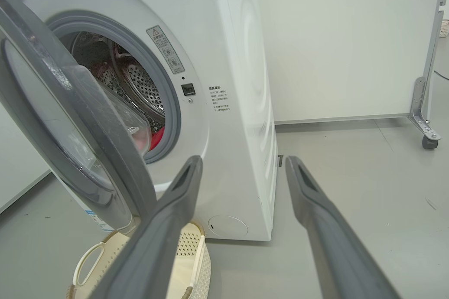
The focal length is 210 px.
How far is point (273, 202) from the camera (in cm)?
70.1
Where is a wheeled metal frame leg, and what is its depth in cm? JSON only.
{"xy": [431, 139], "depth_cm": 78.3}
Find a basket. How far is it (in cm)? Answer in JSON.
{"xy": [188, 255], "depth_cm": 63.2}
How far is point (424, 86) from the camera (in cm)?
83.3
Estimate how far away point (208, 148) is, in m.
0.45
